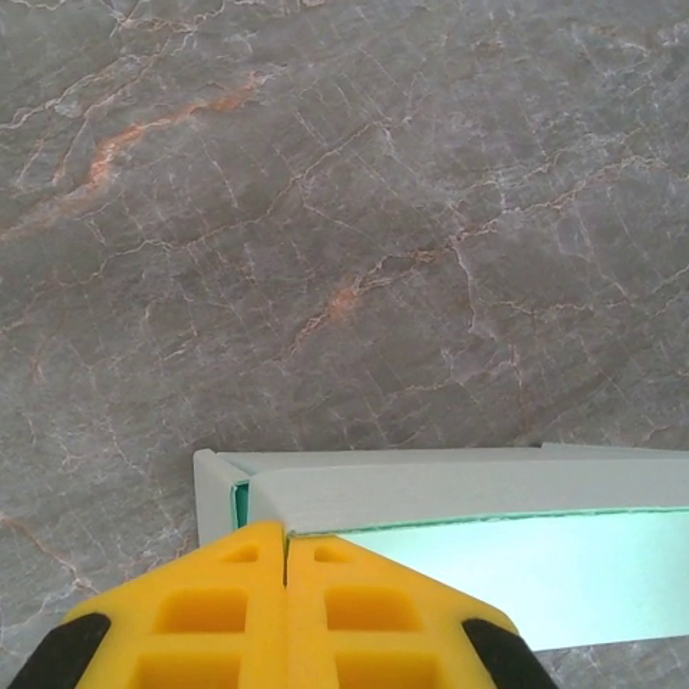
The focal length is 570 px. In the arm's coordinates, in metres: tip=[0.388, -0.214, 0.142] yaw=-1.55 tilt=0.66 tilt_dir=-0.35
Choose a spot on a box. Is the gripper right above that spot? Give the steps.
Box: at (543, 574)
Spot straight below the gripper: (203, 493)
Offset right in the picture ≈ 0.064 m
Offset up in the picture ≈ -0.011 m
Picture right, in the arm's axes = (cos(yaw), sin(yaw)) = (cos(-1.55), sin(-1.55)) = (0.021, -1.000)
Picture up, in the arm's axes = (-sin(yaw), cos(yaw)) = (1.000, 0.021)
Move = offset right × picture right + offset up × picture up = 0.064 × (0.021, -1.000) + (-0.011) × (1.000, 0.021) = (-0.010, -0.064) m
New position = tip + move = (0.388, -0.214) + (-0.010, -0.064) = (0.378, -0.278) m
Distance to move = √((-0.010)² + (-0.064)²) = 0.065 m
Lined up (within 0.02 m)? 0.065 ≥ 0.02, so no
